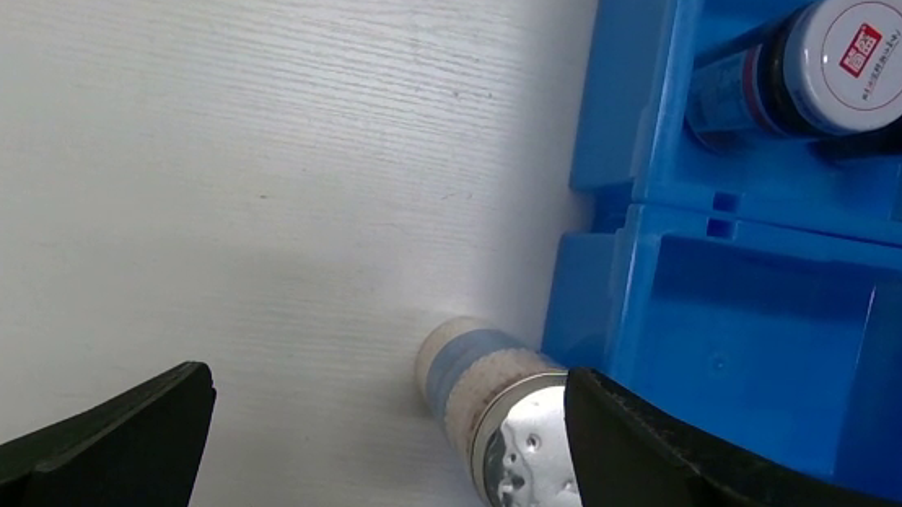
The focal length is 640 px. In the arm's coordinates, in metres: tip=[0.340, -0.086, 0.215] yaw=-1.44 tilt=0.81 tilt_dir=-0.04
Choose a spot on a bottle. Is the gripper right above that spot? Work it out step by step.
Bottle: pixel (840, 66)
Going straight down, the gripper lands at: (337, 303)
Error right in the picture ≈ 0.206 m
Error up in the picture ≈ 0.107 m
Picture right, in the arm's axes = (cos(yaw), sin(yaw)) = (cos(-1.44), sin(-1.44)) = (0.130, -0.991)
Picture up, in the arm's axes = (-sin(yaw), cos(yaw)) = (0.991, 0.130)
Move = error right · picture right + error up · picture up = 0.206 · (0.130, -0.991) + 0.107 · (0.991, 0.130) = (0.133, -0.190) m
Target = tip + move = (0.340, -0.086) + (0.133, -0.190) = (0.473, -0.276) m
Distance to move = √(0.133² + (-0.190)²) = 0.232 m
Lined up (within 0.02 m)? 0.232 ≥ 0.02, so no
